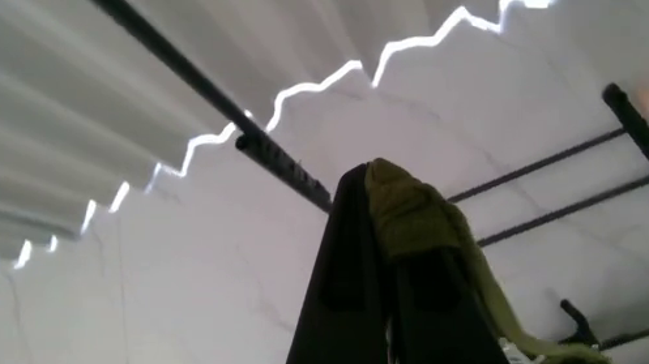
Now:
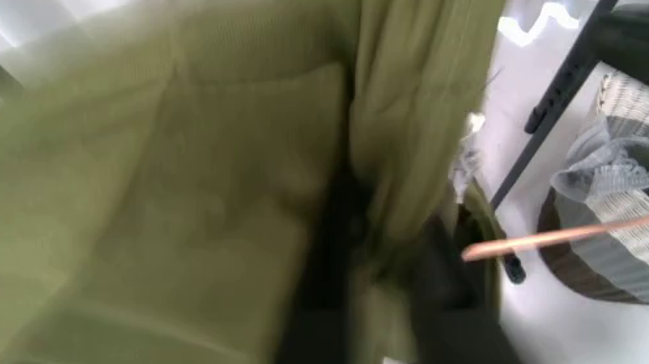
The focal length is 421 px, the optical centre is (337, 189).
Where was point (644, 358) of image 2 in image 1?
out of view
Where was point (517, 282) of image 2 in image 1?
out of view
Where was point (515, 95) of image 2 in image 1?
out of view
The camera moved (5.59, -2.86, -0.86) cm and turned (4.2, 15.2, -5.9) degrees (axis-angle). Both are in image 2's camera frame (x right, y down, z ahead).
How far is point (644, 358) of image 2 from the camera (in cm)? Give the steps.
In image 1: out of view, so can't triangulate
Depth by eye ≈ 106.2 cm
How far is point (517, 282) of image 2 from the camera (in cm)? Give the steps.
In image 1: out of view, so can't triangulate
Depth by eye ≈ 114.5 cm
